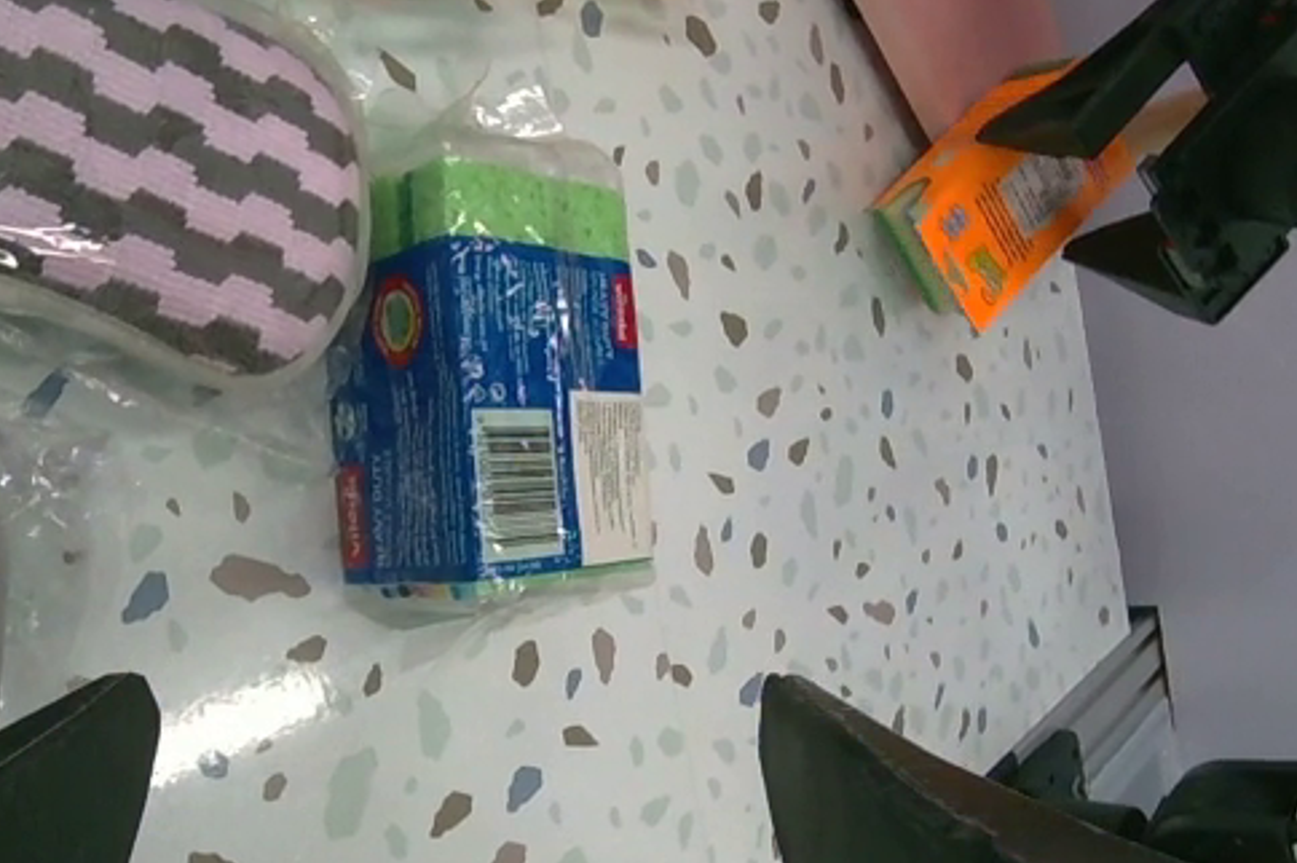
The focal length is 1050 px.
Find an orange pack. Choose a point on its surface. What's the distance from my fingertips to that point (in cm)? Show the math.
Where the fingertips would meet: pixel (452, 690), depth ≈ 14.8 cm
Orange pack: pixel (979, 215), depth ≈ 51.7 cm
Ahead = object depth - fingertip depth = 51.7 - 14.8 = 36.9 cm
Right of the fingertips ≈ 24.2 cm
Down from the fingertips ≈ -17.5 cm
Distance = sqrt(ahead^2 + right^2 + down^2) = sqrt(36.9^2 + 24.2^2 + (-17.5)^2) = 47.5 cm
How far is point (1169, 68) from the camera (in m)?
0.426
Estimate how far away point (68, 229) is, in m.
0.212
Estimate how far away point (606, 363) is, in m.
0.303
